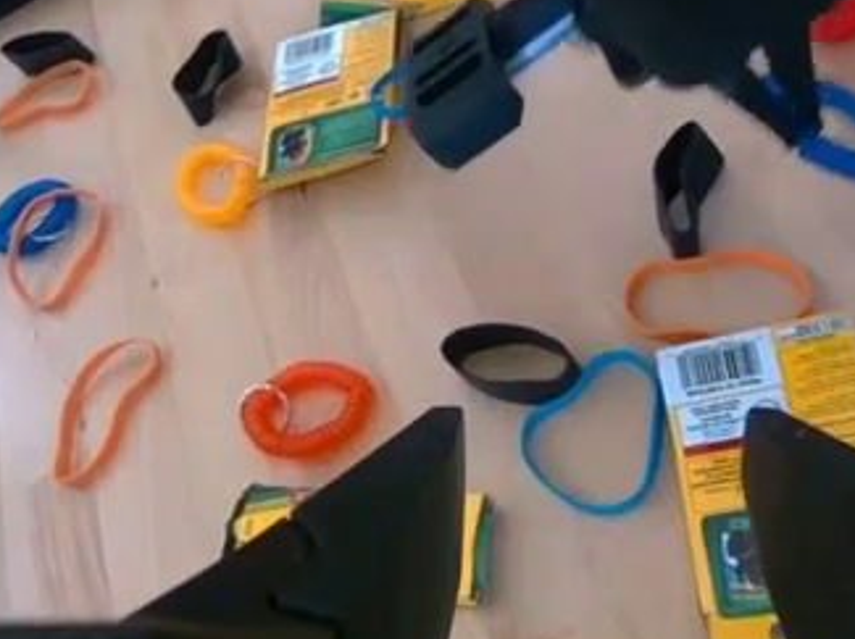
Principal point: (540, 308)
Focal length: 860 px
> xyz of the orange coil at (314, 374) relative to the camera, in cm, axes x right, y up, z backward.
(-9.5, -3.1, -36.5)
